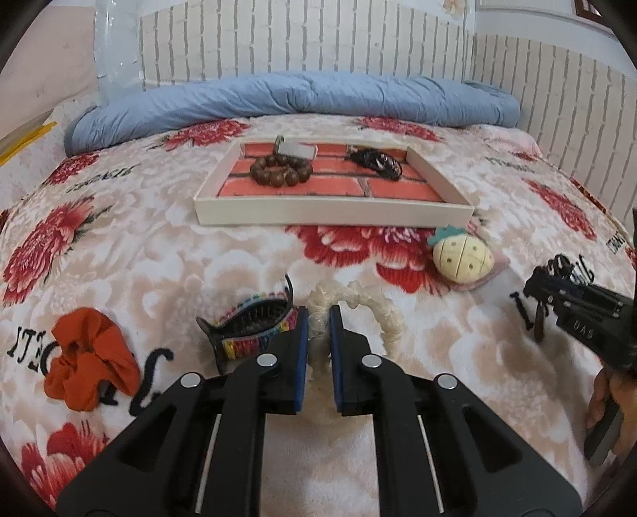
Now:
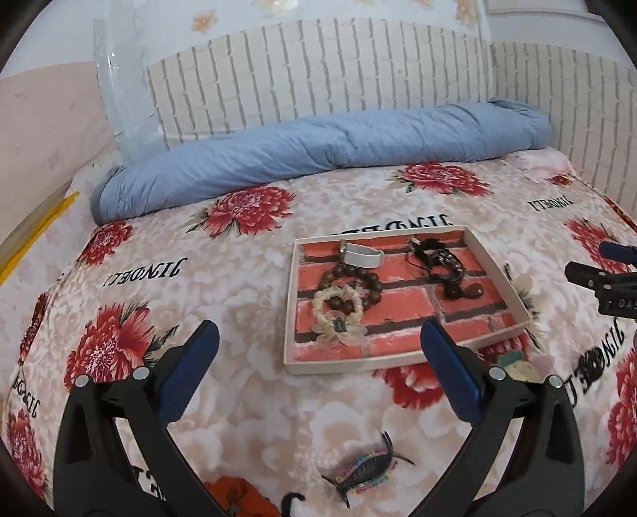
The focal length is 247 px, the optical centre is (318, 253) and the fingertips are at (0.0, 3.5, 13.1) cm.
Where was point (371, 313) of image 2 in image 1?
[296, 187]
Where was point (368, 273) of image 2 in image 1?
[300, 161]
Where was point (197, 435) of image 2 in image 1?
[94, 285]
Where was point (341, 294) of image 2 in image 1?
[270, 171]
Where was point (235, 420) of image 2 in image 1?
[132, 265]
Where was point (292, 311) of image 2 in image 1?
[218, 177]
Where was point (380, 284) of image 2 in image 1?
[309, 168]
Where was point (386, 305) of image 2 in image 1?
[314, 184]
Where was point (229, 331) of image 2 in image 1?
[157, 200]
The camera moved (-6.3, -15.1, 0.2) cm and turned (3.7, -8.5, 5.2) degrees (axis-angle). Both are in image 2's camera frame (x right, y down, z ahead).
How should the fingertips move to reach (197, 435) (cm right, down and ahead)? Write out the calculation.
Match in image 1: (94, 285)
Lens distortion: too large to triangulate
Depth ~ 20.6 cm
Right of the camera ~ -14.4 cm
Down from the camera ~ 21.7 cm
From the fingertips = (right, down, depth) - fingertips = (-14.4, 21.7, 20.6) - (0.0, 3.5, 13.1) = (-14.4, 18.2, 7.5) cm
Would the fingertips close on that exact spot? no
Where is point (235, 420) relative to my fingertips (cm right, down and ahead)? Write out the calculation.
Match in image 1: (132, 265)
Lens distortion: too large to triangulate
Depth ~ 22.5 cm
Right of the camera ~ -9.6 cm
Down from the camera ~ 19.4 cm
From the fingertips = (right, down, depth) - fingertips = (-9.6, 19.4, 22.5) - (0.0, 3.5, 13.1) = (-9.6, 15.9, 9.4) cm
Would the fingertips close on that exact spot? no
